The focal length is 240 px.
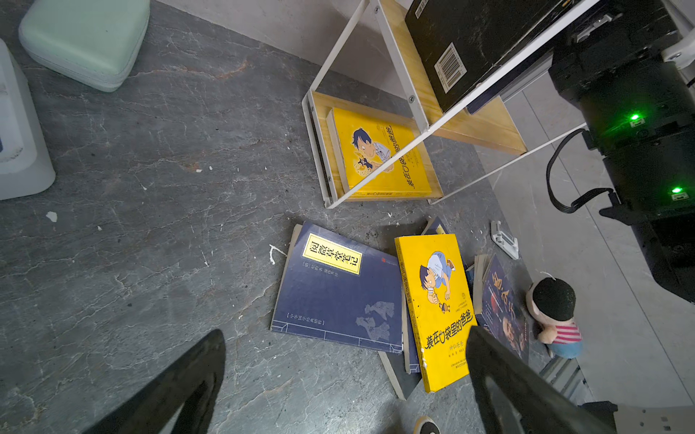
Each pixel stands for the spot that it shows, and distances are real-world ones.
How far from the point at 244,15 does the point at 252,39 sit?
0.036 m

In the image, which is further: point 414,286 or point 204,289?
point 414,286

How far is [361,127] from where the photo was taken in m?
0.439

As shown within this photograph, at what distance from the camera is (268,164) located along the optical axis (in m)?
0.371

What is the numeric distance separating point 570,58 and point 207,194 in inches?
15.51

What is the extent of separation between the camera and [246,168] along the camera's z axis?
349mm

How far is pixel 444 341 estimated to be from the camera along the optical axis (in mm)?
385

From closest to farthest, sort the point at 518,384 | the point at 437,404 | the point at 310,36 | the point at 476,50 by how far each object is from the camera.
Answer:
the point at 518,384, the point at 476,50, the point at 437,404, the point at 310,36

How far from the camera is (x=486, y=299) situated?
46.5 cm

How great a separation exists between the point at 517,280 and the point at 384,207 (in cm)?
47.8

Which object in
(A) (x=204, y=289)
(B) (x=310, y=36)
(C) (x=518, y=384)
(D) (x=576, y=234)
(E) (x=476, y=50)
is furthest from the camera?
(D) (x=576, y=234)

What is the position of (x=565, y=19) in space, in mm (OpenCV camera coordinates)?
(150, -120, 167)

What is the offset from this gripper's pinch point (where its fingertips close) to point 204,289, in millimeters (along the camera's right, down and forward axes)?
(-156, 35, 174)

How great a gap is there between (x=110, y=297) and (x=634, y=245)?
100.4cm

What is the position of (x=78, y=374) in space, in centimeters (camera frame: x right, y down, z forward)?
(-22.1, 12.9, 20.0)

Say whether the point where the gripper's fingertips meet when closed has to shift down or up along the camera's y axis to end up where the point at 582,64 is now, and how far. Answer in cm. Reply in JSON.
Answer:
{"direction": "up", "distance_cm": 16.1}

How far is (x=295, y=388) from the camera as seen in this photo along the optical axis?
0.281 meters

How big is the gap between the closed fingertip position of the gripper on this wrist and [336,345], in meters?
0.263

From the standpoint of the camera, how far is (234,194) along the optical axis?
326 mm

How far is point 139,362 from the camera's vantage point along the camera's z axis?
0.725 feet

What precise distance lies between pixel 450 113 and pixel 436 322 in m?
0.303

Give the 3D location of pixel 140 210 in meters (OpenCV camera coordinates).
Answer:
(-0.223, 0.005, 0.263)

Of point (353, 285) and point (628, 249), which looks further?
point (628, 249)

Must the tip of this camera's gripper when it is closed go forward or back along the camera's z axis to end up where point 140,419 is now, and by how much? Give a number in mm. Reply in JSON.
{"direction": "back", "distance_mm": 33}

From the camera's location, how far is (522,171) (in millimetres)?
794

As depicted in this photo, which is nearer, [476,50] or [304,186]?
[476,50]

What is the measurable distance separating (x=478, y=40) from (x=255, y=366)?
1.289 feet
